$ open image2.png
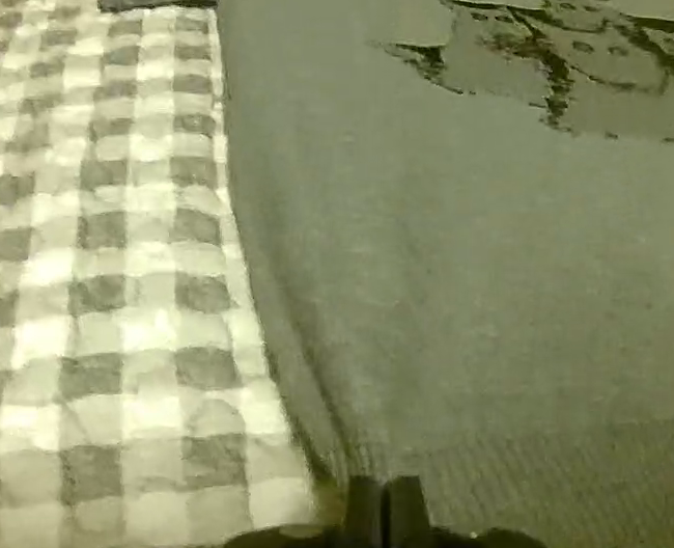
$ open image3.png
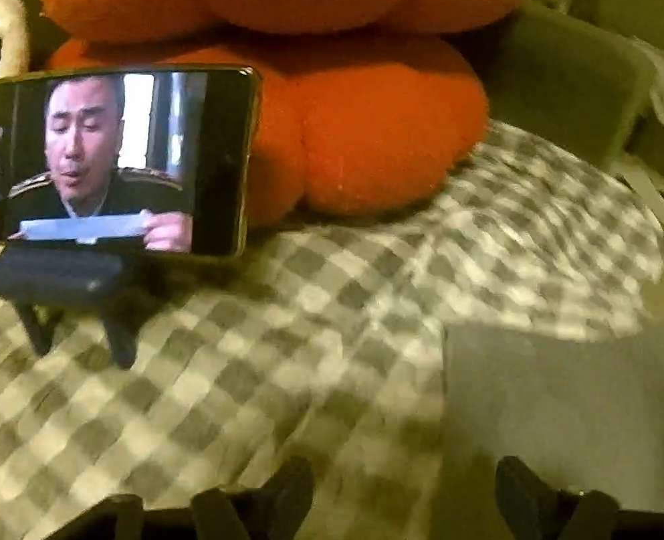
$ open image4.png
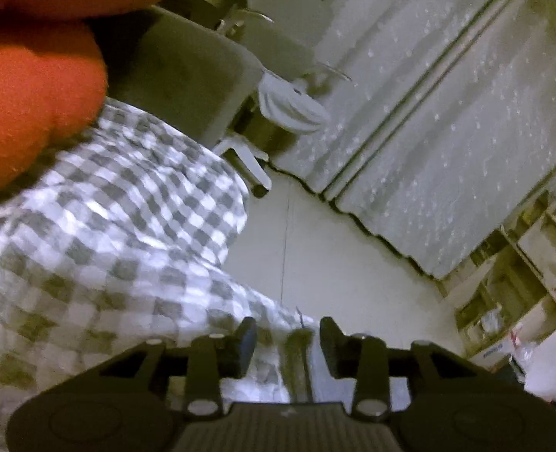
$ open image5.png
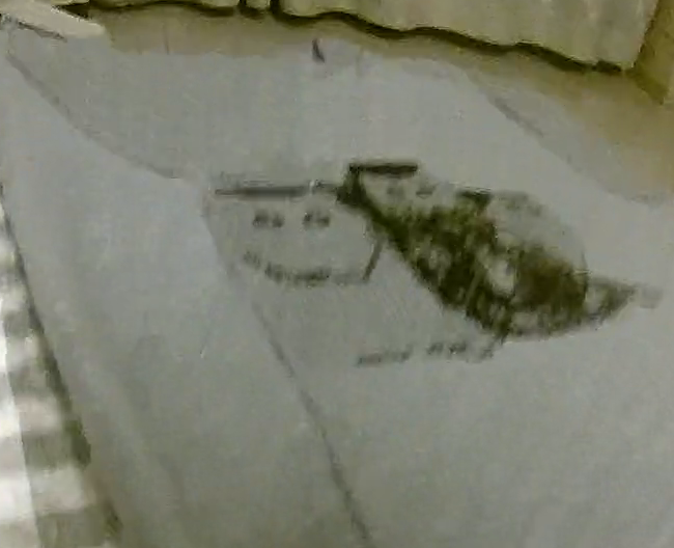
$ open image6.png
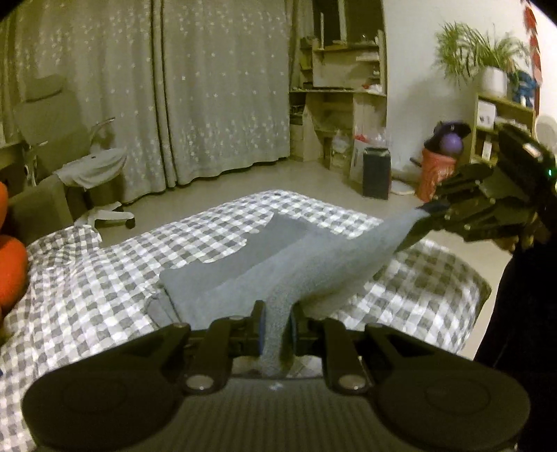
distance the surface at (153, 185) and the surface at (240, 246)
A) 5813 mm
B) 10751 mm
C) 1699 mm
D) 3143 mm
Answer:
C
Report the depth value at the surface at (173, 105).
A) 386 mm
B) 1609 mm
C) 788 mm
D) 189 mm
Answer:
B
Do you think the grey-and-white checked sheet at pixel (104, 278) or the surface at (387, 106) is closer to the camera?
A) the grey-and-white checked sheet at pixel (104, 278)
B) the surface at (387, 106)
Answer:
A
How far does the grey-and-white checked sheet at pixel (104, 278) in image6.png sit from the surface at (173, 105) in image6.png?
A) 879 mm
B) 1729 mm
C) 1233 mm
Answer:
B
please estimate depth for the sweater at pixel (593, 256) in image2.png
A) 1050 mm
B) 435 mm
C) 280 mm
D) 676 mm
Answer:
C
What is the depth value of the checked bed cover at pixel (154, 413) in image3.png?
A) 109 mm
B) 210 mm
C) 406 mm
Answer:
B
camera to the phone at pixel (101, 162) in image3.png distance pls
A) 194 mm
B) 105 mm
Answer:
A
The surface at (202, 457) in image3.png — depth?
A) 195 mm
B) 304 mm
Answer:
A
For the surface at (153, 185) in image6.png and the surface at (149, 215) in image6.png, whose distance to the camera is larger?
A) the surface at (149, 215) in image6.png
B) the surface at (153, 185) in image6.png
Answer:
B
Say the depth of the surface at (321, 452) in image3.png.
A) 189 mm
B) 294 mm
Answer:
A
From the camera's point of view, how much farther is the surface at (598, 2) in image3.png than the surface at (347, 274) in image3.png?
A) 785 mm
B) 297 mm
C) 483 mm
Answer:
A
